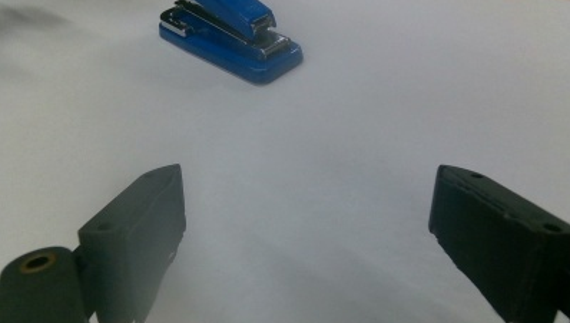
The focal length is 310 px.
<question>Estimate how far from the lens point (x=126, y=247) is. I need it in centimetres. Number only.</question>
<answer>6.1</answer>
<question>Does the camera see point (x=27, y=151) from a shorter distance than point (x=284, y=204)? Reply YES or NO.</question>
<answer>NO</answer>
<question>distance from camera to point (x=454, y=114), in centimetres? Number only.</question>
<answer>19.1</answer>
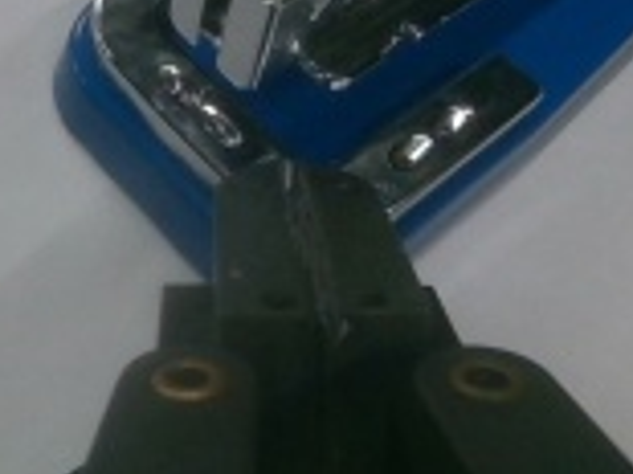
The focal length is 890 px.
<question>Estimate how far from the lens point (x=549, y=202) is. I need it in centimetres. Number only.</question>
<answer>14.0</answer>
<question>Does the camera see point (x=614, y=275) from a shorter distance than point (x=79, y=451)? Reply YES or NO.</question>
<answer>NO</answer>
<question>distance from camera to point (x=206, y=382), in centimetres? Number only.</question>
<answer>7.1</answer>
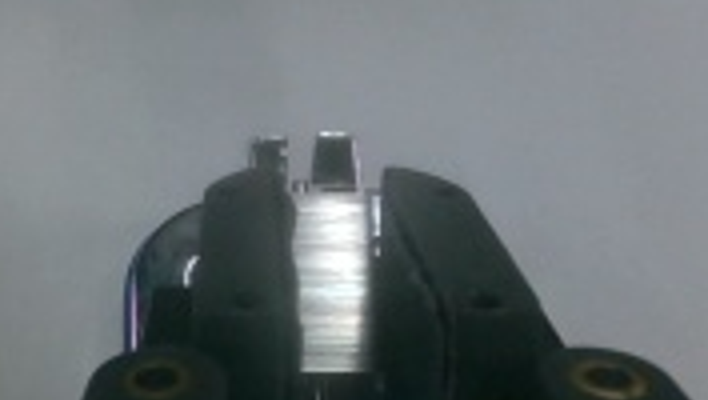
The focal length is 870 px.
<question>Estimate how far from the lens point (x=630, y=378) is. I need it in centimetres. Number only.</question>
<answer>7.1</answer>
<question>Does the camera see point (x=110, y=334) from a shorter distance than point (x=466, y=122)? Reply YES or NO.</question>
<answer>YES</answer>
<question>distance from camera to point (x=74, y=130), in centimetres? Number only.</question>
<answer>16.4</answer>
